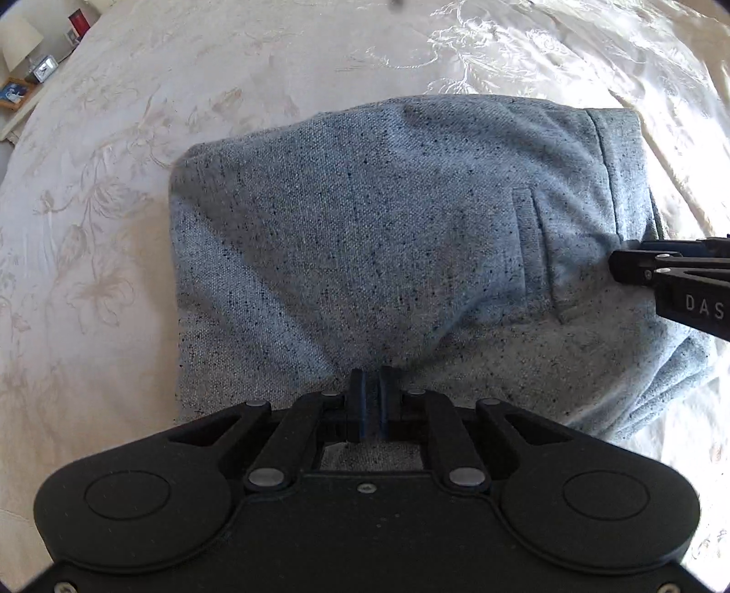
Does the spot at 131,372 fall at a range of less than 20 in from the camera? Reply YES or NO.
=> YES
need distance the spot at 131,372 to the spot at 282,38
[inches]
=> They're about 14.0 in apart.
I want the one farther from the camera, the spot at 302,241 or the spot at 282,38.
=> Probably the spot at 282,38.
How distant is the spot at 546,238 from the spot at 559,264 (inches)?
=> Best guess: 0.6 in.
Relative to the spot at 559,264, how far back does the spot at 127,172 sit (inches)?
=> The spot at 127,172 sits 2.8 in further back.
Work out how far the spot at 269,355 is from the camera's viewpoint. [inches]
=> Approximately 6.1 in.
What's the z-distance of the spot at 546,238 from the camera (inches)?
=> About 6.2 in.
